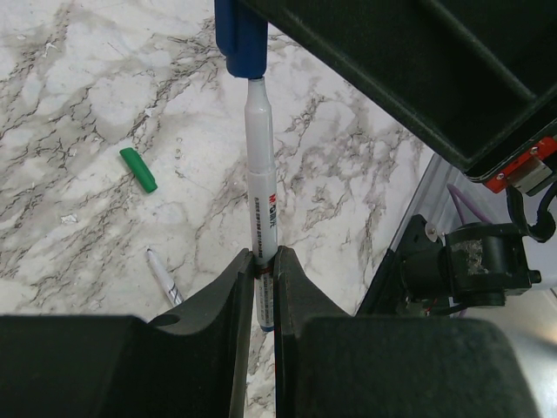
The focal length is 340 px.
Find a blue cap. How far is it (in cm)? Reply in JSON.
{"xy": [241, 39], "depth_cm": 8.5}
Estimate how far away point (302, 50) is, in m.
0.47
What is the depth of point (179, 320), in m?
0.07
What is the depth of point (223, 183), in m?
0.34
